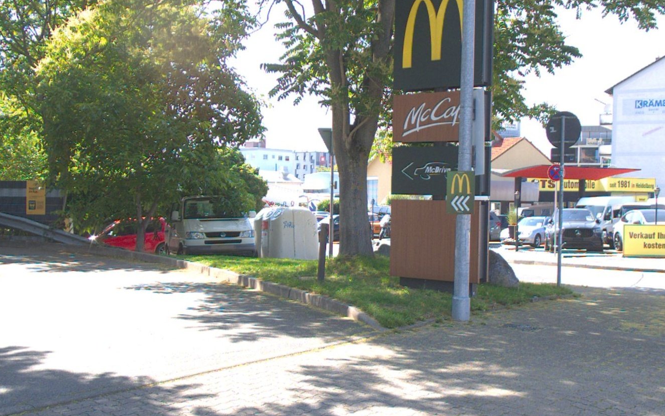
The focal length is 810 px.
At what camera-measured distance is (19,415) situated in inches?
205

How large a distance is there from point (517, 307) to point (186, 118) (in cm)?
1308

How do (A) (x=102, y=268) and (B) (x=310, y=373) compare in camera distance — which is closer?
(B) (x=310, y=373)

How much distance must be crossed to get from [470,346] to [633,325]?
10.2 feet

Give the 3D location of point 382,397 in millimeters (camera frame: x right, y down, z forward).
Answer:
(368, 1333, 5992)

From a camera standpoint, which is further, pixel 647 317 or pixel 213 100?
pixel 213 100

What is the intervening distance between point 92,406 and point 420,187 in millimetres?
7137

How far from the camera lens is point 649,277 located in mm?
19930

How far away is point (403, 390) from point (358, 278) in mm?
6111

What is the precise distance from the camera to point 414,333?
8743 millimetres

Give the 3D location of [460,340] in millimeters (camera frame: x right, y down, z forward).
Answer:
(1337, 1322, 8482)

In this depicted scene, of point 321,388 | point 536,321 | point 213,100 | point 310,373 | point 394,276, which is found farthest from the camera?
point 213,100

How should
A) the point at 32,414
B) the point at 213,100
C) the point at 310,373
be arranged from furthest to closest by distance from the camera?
1. the point at 213,100
2. the point at 310,373
3. the point at 32,414

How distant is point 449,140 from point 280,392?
634 cm

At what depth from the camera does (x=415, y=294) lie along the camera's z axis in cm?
1044

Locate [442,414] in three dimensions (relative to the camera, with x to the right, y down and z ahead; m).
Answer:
(0.76, 1.36, 5.61)

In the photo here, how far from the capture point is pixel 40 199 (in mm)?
21293

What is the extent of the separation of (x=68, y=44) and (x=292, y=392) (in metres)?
10.4

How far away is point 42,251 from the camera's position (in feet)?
61.5

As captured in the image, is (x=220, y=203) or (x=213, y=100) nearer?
(x=220, y=203)

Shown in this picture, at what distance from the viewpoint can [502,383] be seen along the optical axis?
21.9ft

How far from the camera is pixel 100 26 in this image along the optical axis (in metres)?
12.5

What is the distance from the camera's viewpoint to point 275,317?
955 centimetres
